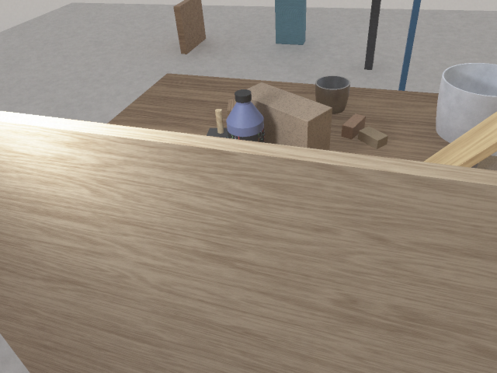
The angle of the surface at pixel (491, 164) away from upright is 0 degrees.
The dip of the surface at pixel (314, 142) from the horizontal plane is 90 degrees.
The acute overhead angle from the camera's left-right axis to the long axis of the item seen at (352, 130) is 52 degrees.
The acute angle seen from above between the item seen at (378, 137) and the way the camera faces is 31 degrees.
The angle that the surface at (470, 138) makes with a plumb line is 38 degrees.
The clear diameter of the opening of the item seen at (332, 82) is 3 in.
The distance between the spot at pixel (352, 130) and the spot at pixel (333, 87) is 8 in.
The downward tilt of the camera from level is 37 degrees.
